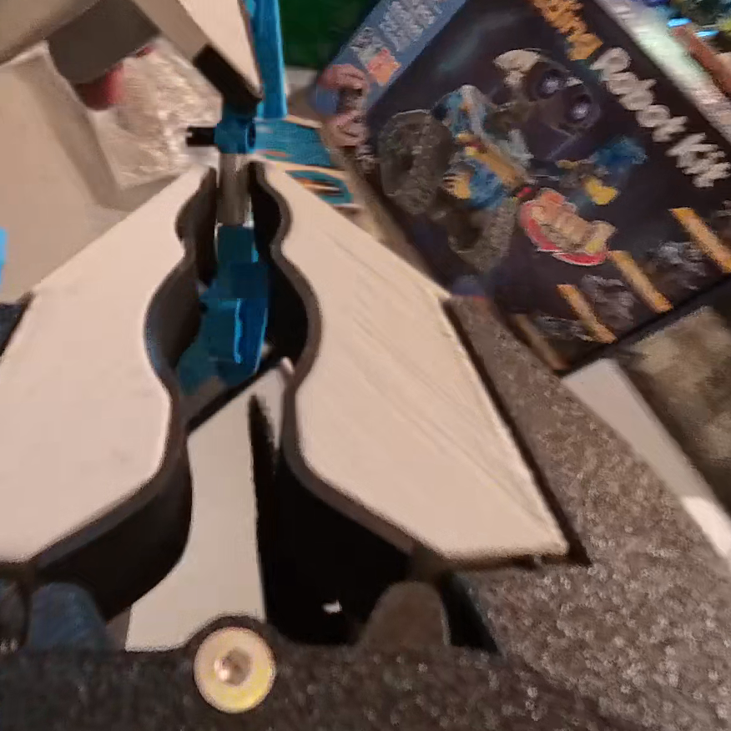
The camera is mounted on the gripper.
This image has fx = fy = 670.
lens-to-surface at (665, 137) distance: 436 millimetres
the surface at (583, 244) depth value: 487 millimetres
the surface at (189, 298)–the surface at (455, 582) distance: 58 millimetres
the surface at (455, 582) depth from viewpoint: 69 millimetres
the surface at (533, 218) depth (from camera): 502 millimetres
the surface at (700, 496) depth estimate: 672 millimetres
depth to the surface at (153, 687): 54 millimetres
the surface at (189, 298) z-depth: 103 millimetres
